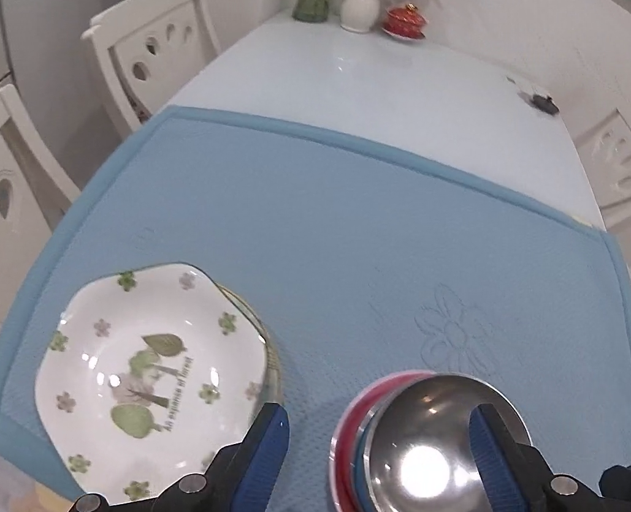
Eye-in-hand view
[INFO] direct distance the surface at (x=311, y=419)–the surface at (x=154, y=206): 0.283 m
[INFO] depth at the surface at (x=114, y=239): 0.366 m
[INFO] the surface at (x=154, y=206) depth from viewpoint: 0.396 m
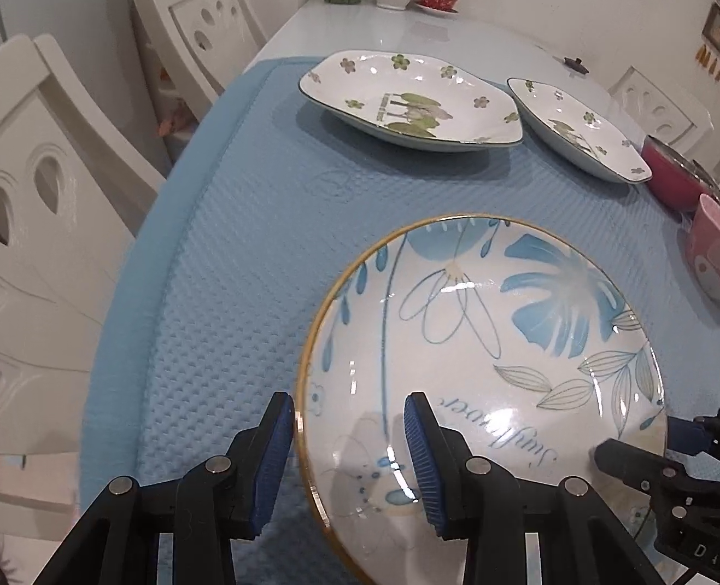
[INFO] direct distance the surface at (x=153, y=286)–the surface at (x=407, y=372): 0.137 m
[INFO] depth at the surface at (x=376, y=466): 0.120 m
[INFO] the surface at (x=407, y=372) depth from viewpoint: 0.145 m
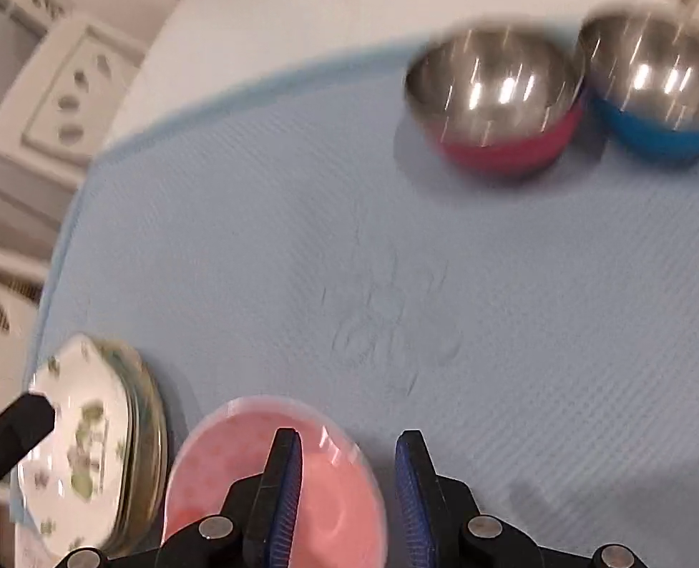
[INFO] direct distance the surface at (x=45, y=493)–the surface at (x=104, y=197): 0.348 m
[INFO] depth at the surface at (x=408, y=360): 0.259 m
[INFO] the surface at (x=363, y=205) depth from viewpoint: 0.315 m
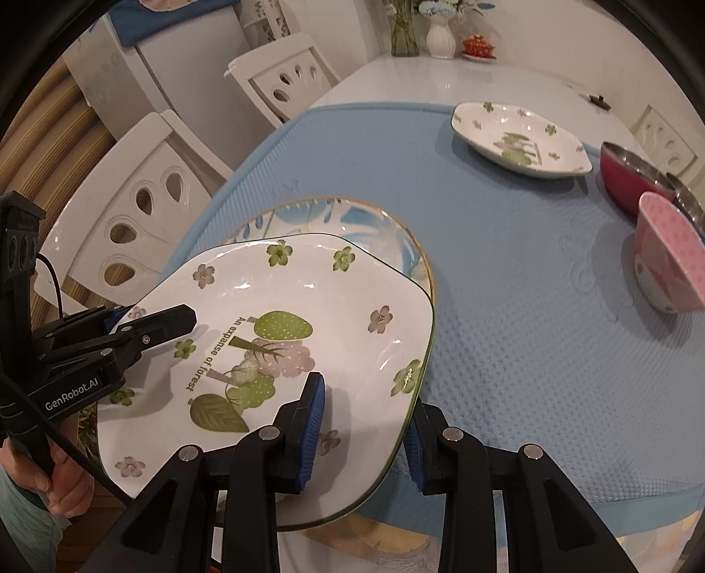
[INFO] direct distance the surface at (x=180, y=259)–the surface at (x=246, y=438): 0.281 m
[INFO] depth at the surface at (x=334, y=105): 0.374 m
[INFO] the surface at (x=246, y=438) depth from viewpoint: 0.073 m
